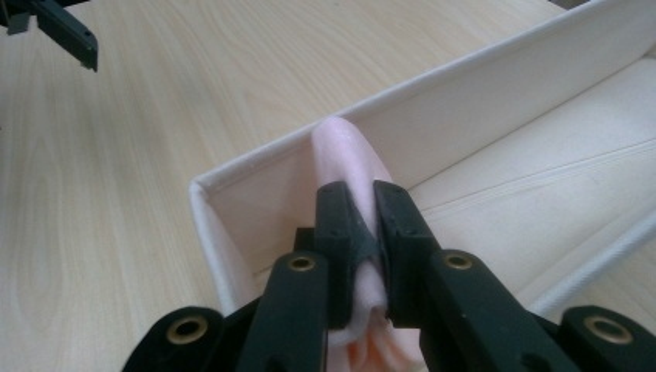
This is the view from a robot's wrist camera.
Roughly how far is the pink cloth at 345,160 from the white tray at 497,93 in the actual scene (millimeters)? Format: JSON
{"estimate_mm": 150}
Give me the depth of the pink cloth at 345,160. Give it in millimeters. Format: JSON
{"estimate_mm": 105}
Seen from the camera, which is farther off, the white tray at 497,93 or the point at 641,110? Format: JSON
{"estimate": "point at 641,110"}
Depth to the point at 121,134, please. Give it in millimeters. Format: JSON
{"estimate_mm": 288}
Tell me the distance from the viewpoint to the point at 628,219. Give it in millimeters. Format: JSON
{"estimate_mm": 216}
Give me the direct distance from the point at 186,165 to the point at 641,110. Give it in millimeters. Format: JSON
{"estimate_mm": 367}
